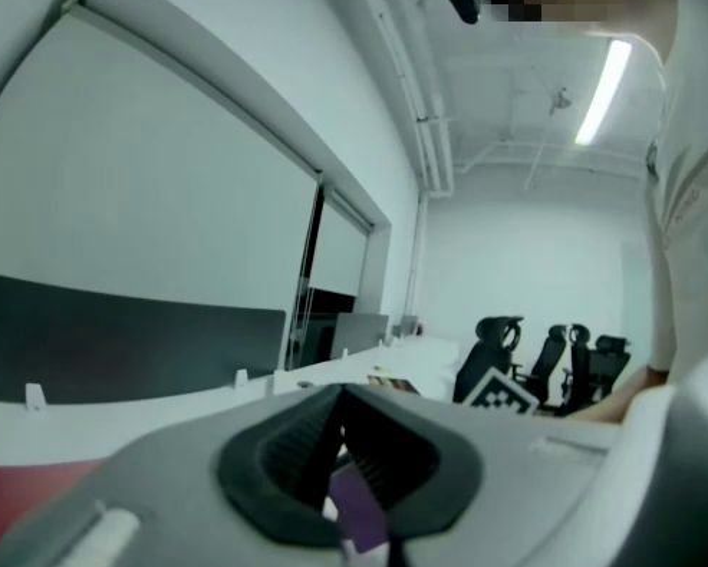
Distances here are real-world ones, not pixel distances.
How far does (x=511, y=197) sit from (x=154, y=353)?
12.679ft

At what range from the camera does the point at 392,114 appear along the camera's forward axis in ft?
5.790

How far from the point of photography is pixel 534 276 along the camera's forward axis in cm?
248.9

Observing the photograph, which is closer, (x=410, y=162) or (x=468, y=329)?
(x=410, y=162)

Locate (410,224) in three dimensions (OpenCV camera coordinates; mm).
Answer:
(672, -697, 2501)

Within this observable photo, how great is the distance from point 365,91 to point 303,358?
1931mm

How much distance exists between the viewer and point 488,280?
2.706 m

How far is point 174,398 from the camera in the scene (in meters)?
0.407

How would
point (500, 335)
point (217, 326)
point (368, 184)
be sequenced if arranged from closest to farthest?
point (217, 326)
point (500, 335)
point (368, 184)

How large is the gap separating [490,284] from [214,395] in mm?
3138

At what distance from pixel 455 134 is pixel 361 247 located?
237.6cm

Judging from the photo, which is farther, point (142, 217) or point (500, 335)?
point (500, 335)

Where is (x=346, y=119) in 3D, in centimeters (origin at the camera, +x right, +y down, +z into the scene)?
(-2.5, -94.4, 106.5)

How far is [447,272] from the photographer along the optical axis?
2917 mm

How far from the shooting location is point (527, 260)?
8.328 ft

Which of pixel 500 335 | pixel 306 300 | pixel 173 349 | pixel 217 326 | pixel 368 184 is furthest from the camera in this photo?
pixel 368 184

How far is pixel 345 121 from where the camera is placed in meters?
1.052

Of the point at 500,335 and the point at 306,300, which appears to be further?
the point at 306,300

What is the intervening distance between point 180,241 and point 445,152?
254.8cm

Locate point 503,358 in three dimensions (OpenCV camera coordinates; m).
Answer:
(0.613, 0.305, 0.780)

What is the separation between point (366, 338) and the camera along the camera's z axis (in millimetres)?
1398

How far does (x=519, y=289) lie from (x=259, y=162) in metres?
3.198

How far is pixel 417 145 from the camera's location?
7.235 feet
